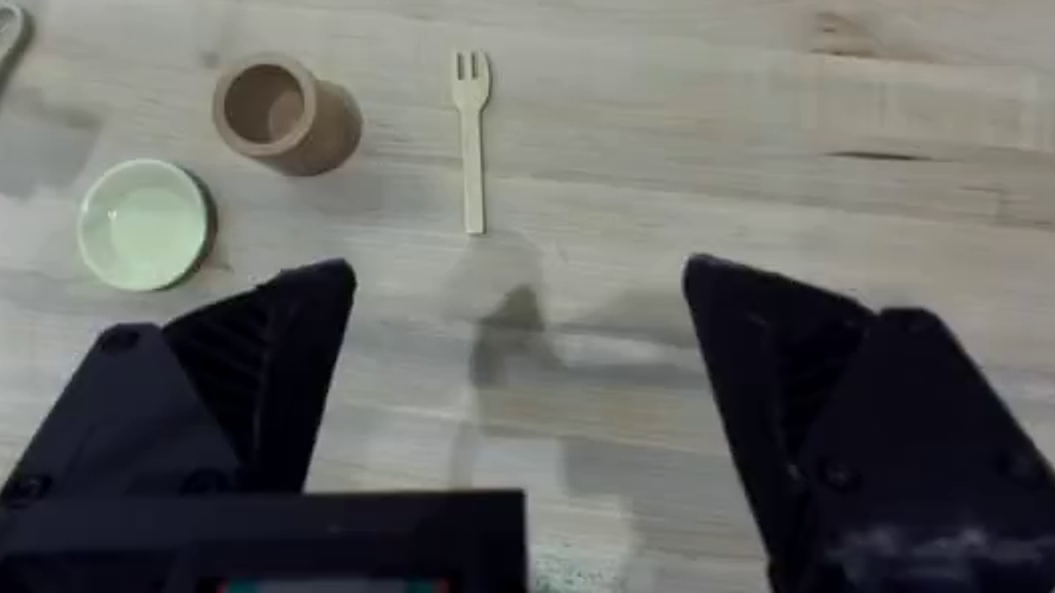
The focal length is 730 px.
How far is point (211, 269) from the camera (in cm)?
43.9
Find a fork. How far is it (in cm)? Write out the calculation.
Pixel: (471, 65)
Edge pixels: (470, 53), (470, 233)
Size in the image = 233 − 53 = 180 px
Physical size ≈ 11.0 cm
Distance from the camera = focal length × physical size ÷ size in the image = 730 × 11.0 ÷ 180 = 44.6 cm
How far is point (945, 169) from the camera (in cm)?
41.9
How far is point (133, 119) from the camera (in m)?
0.45
